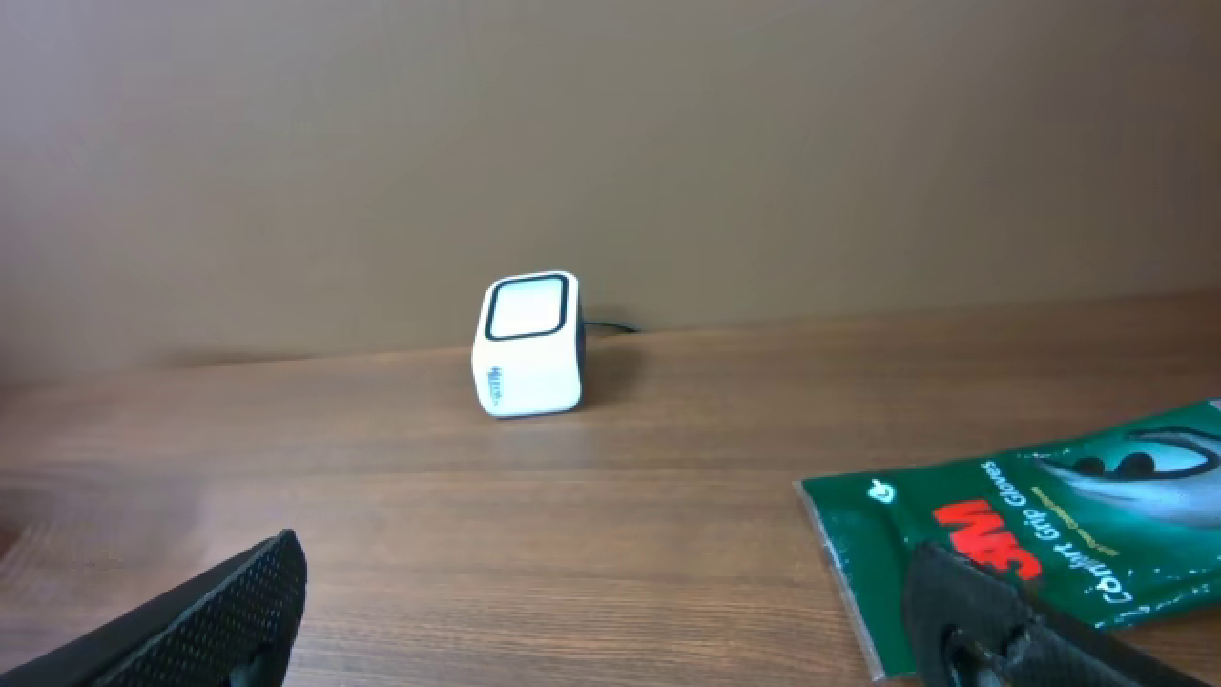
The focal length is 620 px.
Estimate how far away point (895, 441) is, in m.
0.416
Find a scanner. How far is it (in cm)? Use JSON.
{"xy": [525, 344], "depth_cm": 51.1}
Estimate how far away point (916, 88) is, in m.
0.509
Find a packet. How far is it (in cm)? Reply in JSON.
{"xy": [1033, 525], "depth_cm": 31.1}
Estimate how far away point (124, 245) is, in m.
0.714
